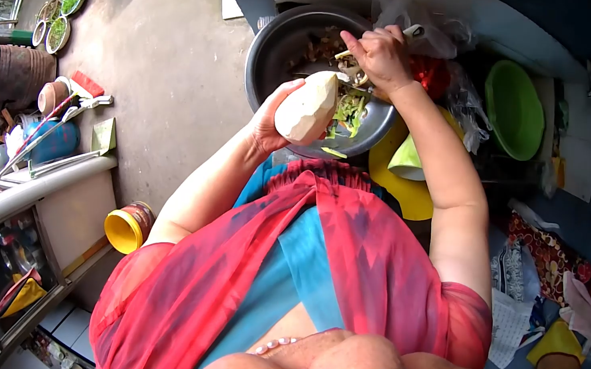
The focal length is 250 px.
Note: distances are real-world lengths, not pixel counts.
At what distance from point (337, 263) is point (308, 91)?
222 millimetres

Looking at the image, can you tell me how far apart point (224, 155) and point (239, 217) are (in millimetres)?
135

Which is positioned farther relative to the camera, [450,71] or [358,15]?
[450,71]

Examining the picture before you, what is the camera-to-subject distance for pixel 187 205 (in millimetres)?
345

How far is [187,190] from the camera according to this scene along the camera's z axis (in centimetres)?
35.3

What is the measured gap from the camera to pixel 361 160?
679mm

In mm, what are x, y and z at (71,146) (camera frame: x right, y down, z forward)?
(-1846, -302, 1392)

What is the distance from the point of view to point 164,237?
1.046ft

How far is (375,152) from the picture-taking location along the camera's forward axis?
669mm

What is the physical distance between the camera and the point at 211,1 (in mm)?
1200

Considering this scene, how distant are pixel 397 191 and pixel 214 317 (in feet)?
2.059

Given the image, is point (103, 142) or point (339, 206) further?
point (103, 142)

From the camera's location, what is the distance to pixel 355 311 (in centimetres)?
19.0

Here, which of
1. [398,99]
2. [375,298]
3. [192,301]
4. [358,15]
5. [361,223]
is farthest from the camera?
[358,15]

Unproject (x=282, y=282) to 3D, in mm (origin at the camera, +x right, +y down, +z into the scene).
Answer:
(-11, 91, 216)

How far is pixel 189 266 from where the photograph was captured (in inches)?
8.12

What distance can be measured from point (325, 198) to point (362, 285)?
0.390 ft

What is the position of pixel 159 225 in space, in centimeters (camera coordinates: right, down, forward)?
(-20.8, 6.4, 33.7)

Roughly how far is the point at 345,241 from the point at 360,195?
0.074m

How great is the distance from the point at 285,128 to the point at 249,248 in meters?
0.177

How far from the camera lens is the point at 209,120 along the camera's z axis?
1.441m

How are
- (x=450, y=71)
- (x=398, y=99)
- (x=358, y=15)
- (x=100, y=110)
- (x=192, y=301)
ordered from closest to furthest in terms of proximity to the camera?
1. (x=192, y=301)
2. (x=398, y=99)
3. (x=358, y=15)
4. (x=450, y=71)
5. (x=100, y=110)

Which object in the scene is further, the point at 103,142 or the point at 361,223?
the point at 103,142
